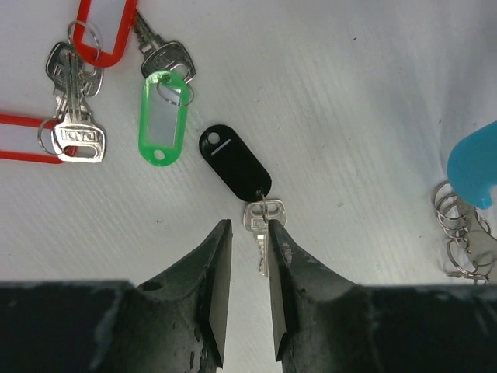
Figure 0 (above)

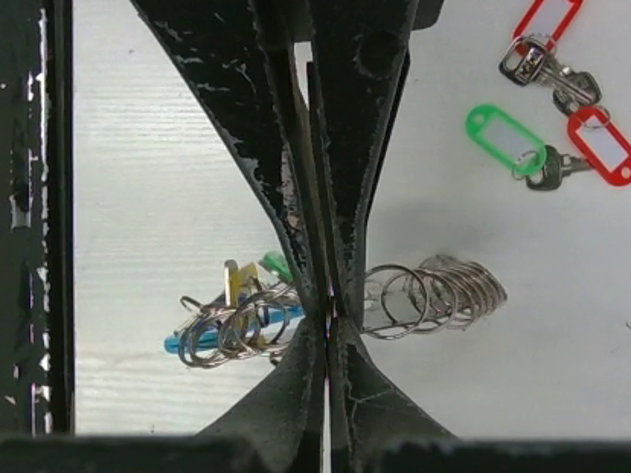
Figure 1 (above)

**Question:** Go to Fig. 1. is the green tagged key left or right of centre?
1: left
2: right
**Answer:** 2: right

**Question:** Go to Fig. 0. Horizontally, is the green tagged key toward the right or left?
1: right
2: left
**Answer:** 2: left

